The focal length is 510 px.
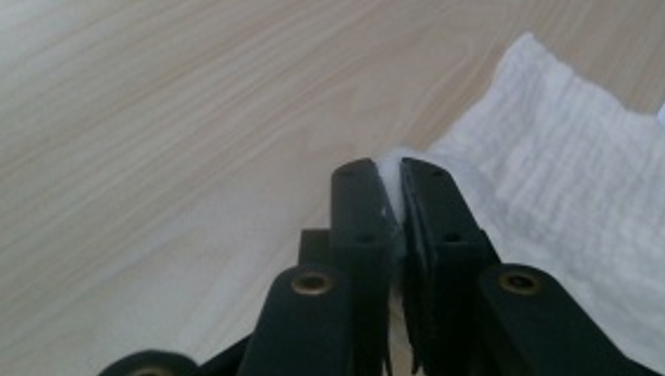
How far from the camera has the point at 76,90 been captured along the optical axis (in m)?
0.22

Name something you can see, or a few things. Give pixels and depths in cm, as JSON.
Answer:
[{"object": "cloth", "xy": [593, 179], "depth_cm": 27.3}]

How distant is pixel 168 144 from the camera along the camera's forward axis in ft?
0.73

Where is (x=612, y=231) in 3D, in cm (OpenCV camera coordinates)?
(14.1, 2.2, 25.5)

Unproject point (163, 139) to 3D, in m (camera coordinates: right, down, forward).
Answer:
(-0.073, -0.021, 0.222)

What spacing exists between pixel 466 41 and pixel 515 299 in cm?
27.2

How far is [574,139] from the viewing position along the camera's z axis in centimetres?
28.3

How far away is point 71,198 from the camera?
19.9 cm

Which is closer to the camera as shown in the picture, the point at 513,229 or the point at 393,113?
the point at 513,229

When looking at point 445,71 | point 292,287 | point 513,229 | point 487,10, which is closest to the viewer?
point 292,287

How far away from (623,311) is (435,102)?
0.445 ft

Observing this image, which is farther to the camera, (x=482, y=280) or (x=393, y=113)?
(x=393, y=113)

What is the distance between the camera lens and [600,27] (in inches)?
14.20

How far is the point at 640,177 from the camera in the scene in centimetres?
27.9

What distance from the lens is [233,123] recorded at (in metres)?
0.24

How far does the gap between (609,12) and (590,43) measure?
52mm

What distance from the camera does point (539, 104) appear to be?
290mm

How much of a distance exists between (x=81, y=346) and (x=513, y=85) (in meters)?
0.25
